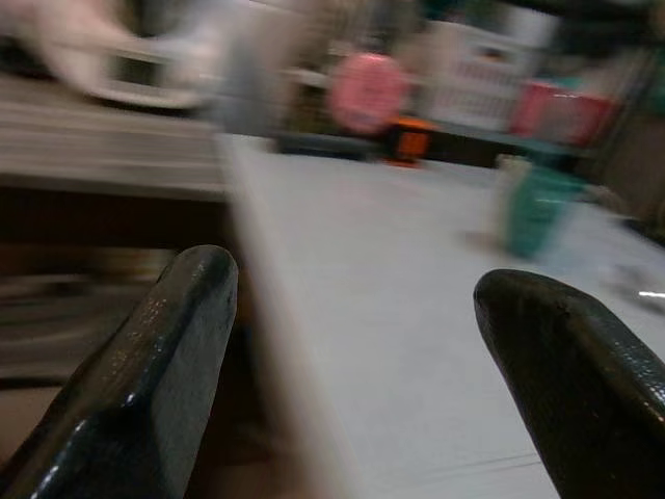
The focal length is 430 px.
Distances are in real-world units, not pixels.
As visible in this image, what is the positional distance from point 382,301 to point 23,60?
3.094ft

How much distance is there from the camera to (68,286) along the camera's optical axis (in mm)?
951

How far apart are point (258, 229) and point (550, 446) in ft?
1.192

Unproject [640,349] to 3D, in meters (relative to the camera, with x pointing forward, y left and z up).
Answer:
(0.063, -0.046, -0.015)

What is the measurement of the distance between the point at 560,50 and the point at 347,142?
57.8 cm

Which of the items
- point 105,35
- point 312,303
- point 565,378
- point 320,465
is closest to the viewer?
point 565,378

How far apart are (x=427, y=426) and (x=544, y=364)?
0.166 metres

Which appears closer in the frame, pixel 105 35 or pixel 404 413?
pixel 404 413

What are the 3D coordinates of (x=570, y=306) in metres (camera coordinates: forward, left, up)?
(0.074, -0.042, -0.010)

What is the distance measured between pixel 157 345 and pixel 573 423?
2.62 inches

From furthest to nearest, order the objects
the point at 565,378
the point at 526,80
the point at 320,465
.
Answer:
the point at 526,80
the point at 320,465
the point at 565,378

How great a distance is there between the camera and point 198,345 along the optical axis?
0.073 m

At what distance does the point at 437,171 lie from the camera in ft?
2.760

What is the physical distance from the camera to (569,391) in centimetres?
6.8

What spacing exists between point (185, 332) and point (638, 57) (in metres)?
1.218

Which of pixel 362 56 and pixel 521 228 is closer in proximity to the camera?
pixel 521 228

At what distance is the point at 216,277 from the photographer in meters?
0.086

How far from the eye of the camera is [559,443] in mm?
71

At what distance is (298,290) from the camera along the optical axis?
326 mm

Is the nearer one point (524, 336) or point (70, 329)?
point (524, 336)

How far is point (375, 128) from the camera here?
82.9 cm

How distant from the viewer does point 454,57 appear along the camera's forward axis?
847 mm

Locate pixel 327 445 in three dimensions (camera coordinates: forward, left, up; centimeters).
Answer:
(19.9, 0.3, -9.4)
